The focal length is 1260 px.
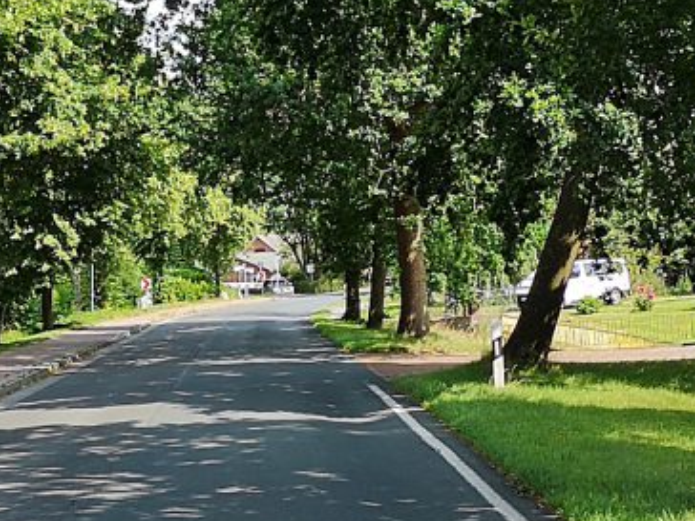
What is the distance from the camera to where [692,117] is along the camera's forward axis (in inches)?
357

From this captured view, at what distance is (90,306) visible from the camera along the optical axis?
6739cm

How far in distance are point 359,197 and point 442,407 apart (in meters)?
11.5

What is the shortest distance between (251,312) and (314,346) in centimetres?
3726

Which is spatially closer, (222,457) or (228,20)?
(222,457)

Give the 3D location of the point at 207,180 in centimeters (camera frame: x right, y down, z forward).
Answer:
(-315, -181, 2819)

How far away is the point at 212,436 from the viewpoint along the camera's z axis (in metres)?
14.1

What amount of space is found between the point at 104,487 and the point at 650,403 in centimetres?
802

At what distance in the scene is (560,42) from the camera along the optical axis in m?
9.75

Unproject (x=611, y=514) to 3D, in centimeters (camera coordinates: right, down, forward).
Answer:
(175, 168, 840)

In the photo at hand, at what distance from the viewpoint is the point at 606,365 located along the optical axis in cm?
2335

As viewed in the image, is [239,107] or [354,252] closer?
[239,107]

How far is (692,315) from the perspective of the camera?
42.3 metres

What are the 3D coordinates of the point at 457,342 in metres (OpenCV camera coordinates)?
(2.80, 2.08, 32.09)

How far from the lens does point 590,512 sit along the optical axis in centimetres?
859

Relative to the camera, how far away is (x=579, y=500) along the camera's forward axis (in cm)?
904

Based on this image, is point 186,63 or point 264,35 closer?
point 264,35

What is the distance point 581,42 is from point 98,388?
14.4 metres

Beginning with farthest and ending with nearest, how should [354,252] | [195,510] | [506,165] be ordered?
1. [354,252]
2. [506,165]
3. [195,510]

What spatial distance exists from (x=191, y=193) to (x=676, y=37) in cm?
3750

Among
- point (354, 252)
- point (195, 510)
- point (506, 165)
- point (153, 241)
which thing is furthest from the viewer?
point (153, 241)

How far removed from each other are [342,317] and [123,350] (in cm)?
2032

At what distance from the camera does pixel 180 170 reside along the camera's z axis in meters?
35.5
